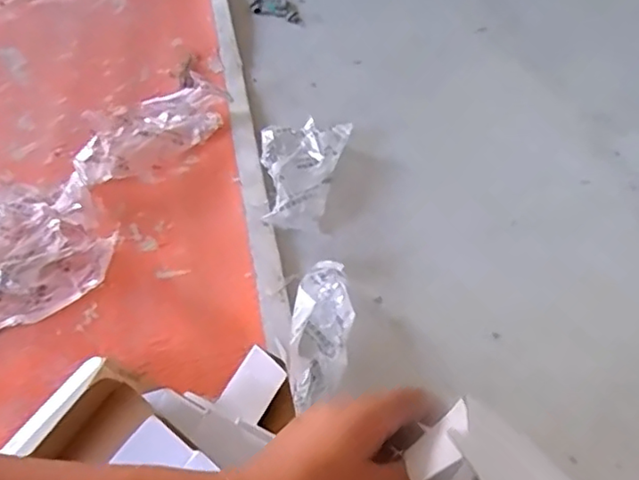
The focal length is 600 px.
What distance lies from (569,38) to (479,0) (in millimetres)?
222

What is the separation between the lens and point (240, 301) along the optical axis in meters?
0.73

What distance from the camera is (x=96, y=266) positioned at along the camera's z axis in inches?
30.99

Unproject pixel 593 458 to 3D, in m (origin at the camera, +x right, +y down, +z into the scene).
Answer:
(0.273, 0.217, 0.595)

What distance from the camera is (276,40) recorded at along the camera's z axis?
46.69 inches

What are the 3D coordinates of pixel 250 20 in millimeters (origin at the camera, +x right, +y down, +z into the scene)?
(-141, -452, 1247)

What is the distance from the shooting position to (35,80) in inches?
45.68

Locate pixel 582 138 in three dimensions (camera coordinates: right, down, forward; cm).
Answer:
(38.8, -14.9, 88.2)

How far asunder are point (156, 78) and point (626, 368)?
89.2 centimetres

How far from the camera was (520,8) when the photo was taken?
114.1 centimetres

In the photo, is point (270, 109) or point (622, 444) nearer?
point (622, 444)

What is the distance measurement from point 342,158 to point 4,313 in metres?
0.48

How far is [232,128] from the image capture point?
971mm

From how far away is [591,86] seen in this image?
940mm

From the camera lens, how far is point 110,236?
80.3cm

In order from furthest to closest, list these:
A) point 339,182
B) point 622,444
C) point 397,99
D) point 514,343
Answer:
point 397,99
point 339,182
point 514,343
point 622,444

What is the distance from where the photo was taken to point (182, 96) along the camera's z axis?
981 millimetres

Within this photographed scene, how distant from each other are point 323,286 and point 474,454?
0.46 m

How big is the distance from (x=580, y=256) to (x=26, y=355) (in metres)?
0.68

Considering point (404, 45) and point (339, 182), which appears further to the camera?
point (404, 45)

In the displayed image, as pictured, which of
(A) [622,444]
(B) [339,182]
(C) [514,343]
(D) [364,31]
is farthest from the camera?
(D) [364,31]

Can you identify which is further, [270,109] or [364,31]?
[364,31]

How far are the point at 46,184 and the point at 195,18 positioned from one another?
495 millimetres
